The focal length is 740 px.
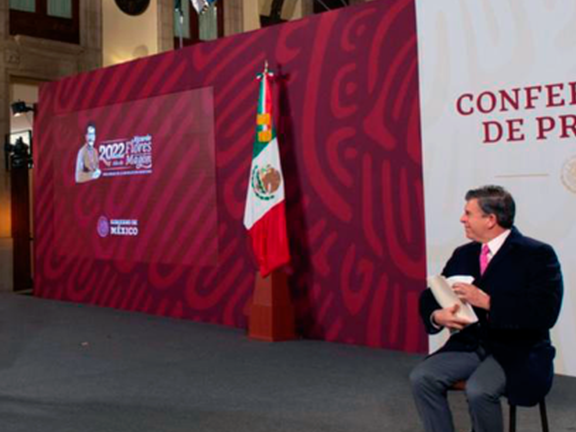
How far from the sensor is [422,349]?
17.5 feet

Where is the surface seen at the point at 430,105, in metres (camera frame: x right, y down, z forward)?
(0.99, -0.77, 5.32)

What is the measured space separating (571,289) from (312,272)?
6.75ft

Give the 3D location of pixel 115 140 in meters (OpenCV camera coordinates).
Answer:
(-1.83, -0.80, 7.73)

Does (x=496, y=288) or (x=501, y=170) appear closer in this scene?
(x=496, y=288)

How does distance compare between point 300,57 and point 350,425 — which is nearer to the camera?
point 350,425

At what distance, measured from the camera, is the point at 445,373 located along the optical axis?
8.48 feet

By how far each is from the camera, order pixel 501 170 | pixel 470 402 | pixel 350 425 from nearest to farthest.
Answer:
1. pixel 470 402
2. pixel 350 425
3. pixel 501 170

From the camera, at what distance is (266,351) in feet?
17.6

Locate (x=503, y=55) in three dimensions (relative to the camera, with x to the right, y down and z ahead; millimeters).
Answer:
(1371, -1025, 4957)

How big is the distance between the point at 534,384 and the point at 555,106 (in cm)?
268

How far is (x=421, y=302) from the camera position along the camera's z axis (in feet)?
9.07

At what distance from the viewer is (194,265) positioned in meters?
6.88

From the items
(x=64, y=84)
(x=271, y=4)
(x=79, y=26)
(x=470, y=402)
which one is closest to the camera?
(x=470, y=402)

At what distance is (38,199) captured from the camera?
883 cm

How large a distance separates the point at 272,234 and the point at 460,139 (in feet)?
5.33

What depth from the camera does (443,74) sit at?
5.25 metres

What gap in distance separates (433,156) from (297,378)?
6.13 feet

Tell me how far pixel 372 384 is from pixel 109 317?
3486mm

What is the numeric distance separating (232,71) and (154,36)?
15.8 feet

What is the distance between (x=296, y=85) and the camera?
618 cm

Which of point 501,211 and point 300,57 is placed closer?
point 501,211

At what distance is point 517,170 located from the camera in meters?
4.86
